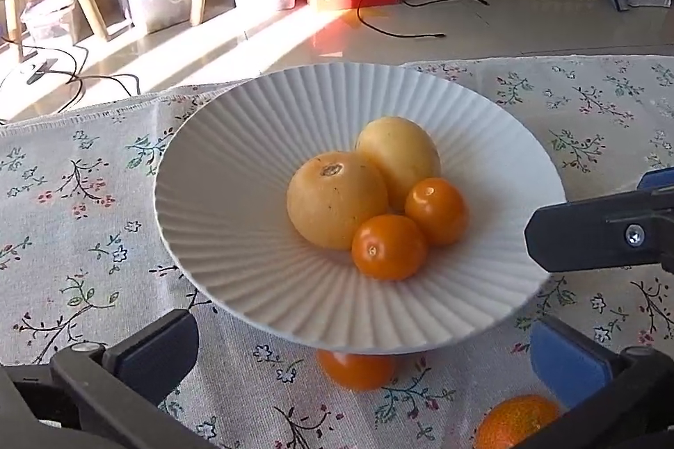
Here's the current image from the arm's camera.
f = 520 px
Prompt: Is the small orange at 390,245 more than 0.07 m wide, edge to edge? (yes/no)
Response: No

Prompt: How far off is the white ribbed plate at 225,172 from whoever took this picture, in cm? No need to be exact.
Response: Roughly 28 cm

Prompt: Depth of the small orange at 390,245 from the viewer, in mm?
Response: Roughly 231 mm

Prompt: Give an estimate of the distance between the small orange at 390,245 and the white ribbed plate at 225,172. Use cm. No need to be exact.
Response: Roughly 10 cm

